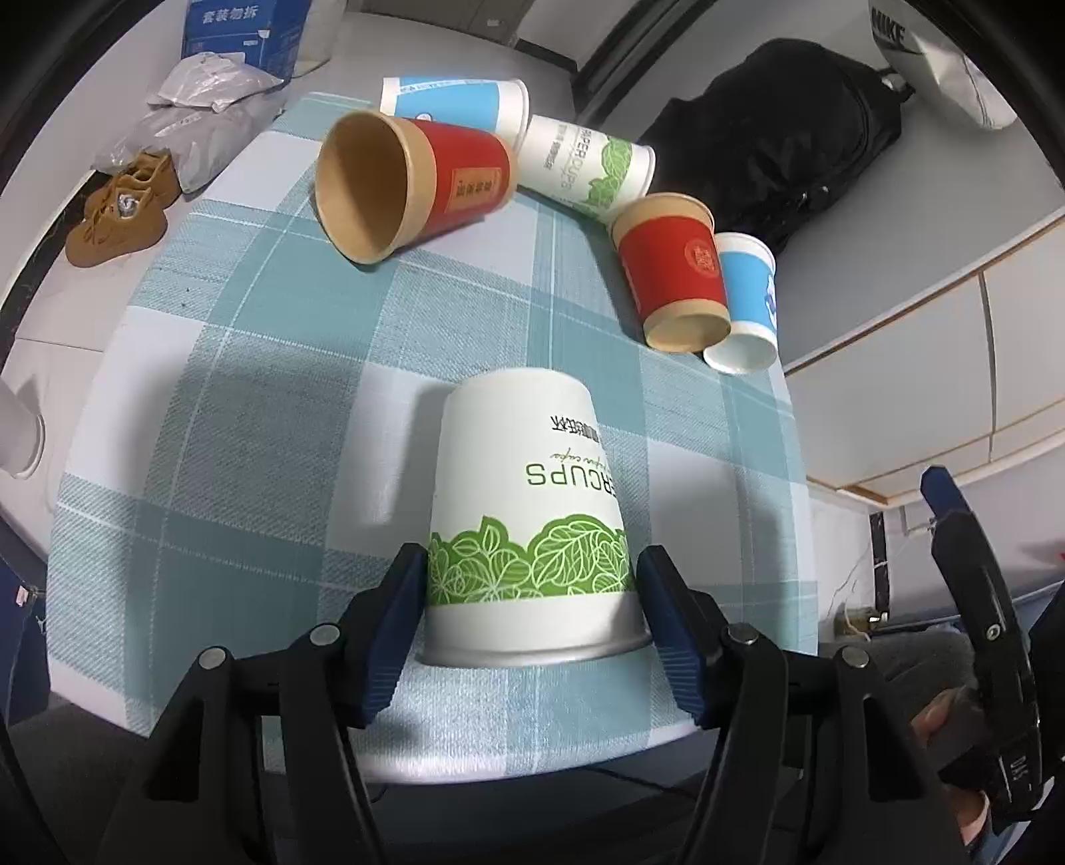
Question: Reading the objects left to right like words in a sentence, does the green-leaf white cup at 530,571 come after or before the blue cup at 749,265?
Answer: before

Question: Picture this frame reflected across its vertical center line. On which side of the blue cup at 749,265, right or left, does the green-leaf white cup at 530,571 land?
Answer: right

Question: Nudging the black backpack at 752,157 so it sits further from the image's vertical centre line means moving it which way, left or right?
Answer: right

